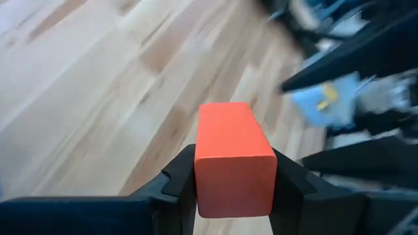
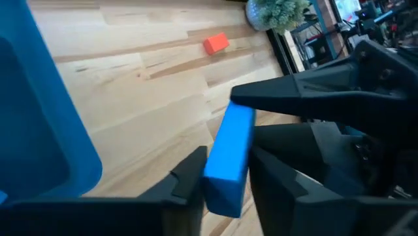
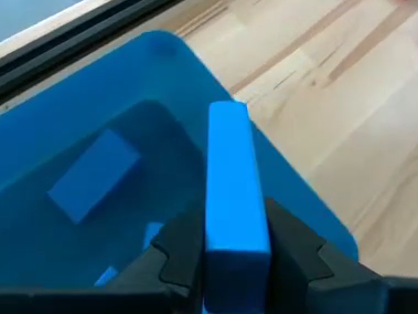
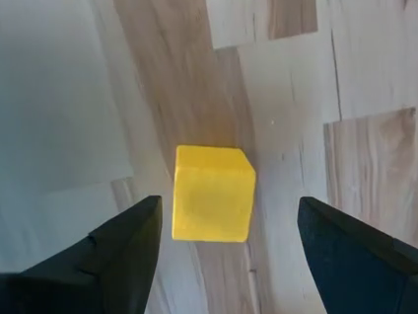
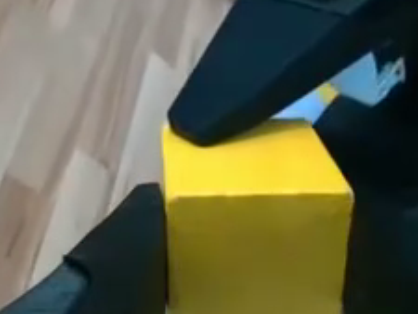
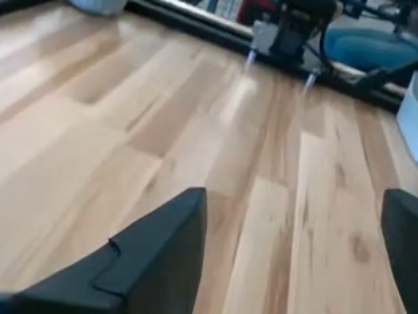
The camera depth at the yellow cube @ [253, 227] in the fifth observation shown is 0.095 m.
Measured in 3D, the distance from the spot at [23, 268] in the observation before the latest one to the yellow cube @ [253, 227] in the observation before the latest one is 0.322 m.
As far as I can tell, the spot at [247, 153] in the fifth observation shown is 0.107 m from the camera.
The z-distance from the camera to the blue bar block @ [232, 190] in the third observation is 0.094 m.
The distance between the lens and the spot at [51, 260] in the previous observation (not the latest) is 0.404 m.
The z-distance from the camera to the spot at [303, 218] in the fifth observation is 0.095 m.
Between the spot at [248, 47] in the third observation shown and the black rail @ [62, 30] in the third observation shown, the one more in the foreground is the black rail @ [62, 30] in the third observation shown.
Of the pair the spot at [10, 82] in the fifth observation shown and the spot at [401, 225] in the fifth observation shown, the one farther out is the spot at [10, 82] in the fifth observation shown.
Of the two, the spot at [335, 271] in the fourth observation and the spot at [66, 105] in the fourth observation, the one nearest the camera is the spot at [335, 271] in the fourth observation.
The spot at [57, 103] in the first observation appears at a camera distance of 0.244 m.
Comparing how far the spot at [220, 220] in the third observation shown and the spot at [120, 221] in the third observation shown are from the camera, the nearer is the spot at [220, 220] in the third observation shown.
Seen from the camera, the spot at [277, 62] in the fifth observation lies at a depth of 0.114 m.
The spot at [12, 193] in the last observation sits 0.331 m from the camera.
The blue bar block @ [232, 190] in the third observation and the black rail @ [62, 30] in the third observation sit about 0.234 m from each other.
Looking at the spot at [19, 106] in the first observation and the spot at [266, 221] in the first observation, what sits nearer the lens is the spot at [19, 106] in the first observation.
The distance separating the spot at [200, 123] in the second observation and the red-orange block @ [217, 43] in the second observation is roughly 0.175 m.
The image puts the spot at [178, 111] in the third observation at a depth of 0.276 m.
